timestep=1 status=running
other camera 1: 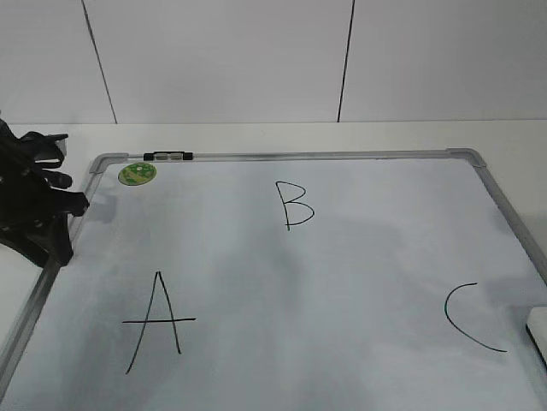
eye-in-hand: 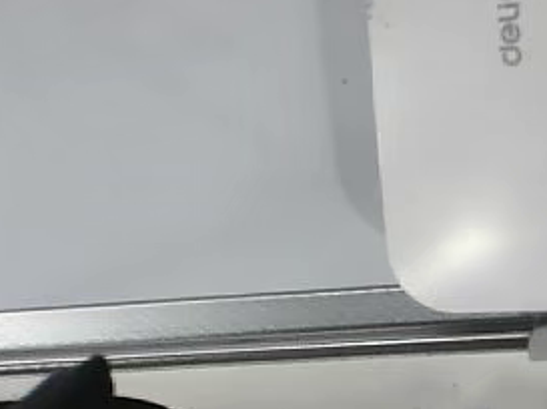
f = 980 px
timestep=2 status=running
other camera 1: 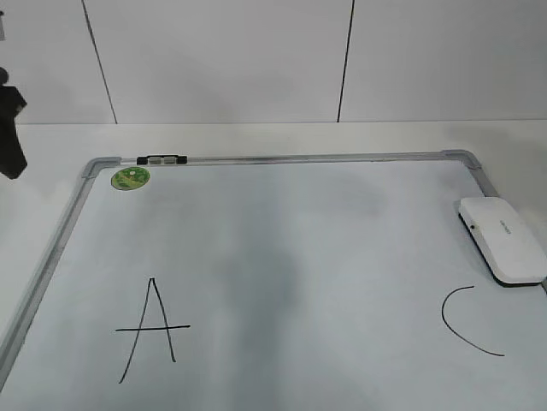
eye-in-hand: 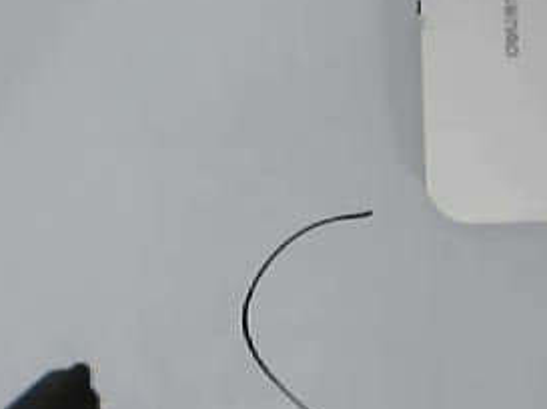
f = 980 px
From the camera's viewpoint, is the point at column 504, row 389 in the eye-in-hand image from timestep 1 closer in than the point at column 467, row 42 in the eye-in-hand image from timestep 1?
no
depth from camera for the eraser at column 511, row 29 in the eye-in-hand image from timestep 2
About 327 mm from the camera.
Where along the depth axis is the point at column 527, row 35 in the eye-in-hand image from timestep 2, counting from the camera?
Roughly 325 mm from the viewpoint.
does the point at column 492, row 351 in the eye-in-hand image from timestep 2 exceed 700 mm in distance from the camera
no
